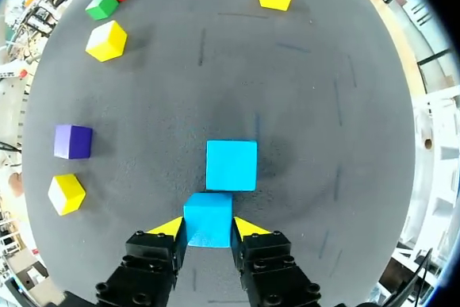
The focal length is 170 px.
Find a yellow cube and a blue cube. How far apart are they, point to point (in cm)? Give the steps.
Yellow cube: at (108, 37), depth ~ 9.9 cm
Blue cube: at (231, 159), depth ~ 9.6 cm
Offset in the image plane ~ 15.4 cm
Depth offset = 9.9 - 9.6 = 0.3 cm
Distance = sqrt(offset in the image plane**2 + depth offset**2) = sqrt(15.4**2 + 0.3**2) = 15.4 cm
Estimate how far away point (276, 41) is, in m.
0.119
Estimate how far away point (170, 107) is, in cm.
12.7
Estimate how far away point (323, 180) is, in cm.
12.2
